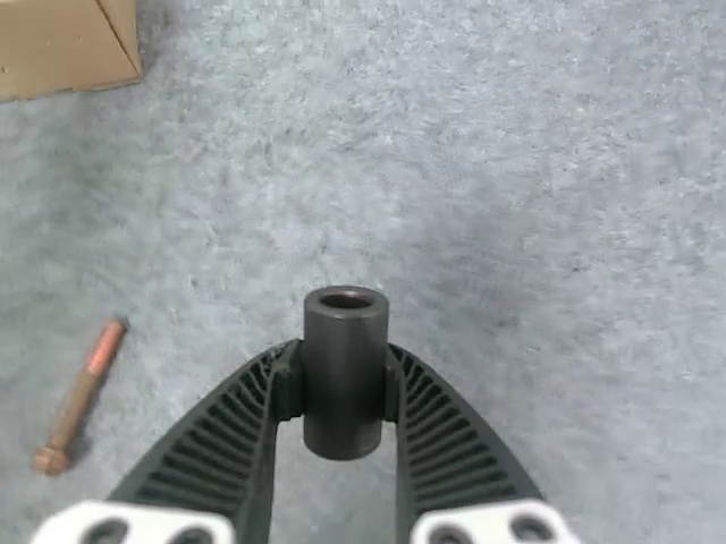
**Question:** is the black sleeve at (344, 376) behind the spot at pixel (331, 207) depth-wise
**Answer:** No

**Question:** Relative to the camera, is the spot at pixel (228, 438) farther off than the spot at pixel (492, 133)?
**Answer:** No

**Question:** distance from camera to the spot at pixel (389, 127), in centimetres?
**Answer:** Around 31.9 centimeters

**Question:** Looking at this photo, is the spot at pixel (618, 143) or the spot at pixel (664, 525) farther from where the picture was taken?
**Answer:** The spot at pixel (618, 143)

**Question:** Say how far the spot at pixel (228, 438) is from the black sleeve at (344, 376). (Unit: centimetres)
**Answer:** Around 3.3 centimeters

